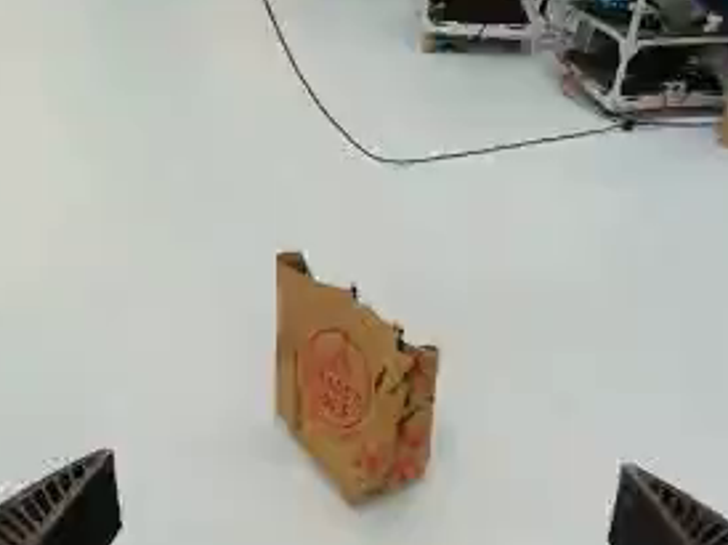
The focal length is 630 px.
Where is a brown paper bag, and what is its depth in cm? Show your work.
Position in the image: (354, 389)
Endpoints: (357, 299), (357, 501)
Span in the image = 501 − 299 = 202 px
Actual span ≈ 36.7 cm
Depth = focal length × actual span ÷ span in the image = 630 × 36.7 ÷ 202 = 114.5 cm
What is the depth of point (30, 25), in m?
3.378
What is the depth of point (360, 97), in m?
2.714
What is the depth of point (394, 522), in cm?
116.7
